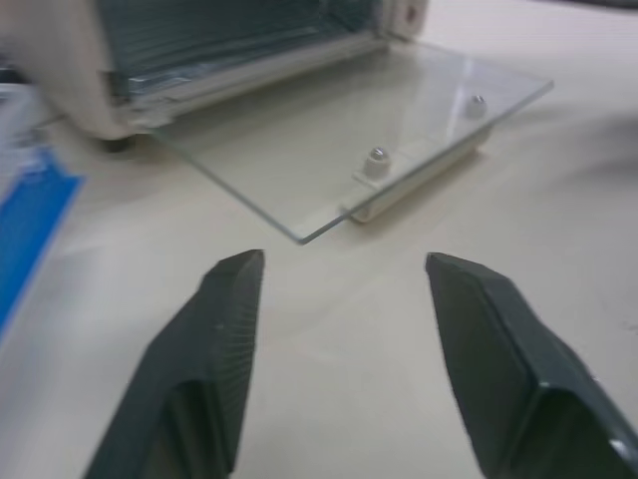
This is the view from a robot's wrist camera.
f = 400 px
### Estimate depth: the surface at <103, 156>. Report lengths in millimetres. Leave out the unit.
242

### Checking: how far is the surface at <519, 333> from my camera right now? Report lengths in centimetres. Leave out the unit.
6.4

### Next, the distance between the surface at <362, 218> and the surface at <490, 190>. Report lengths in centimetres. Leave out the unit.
8.3

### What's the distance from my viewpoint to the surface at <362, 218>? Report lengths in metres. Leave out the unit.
0.202

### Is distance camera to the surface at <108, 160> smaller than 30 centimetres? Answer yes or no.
Yes.

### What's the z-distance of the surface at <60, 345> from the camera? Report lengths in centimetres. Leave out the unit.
14.4

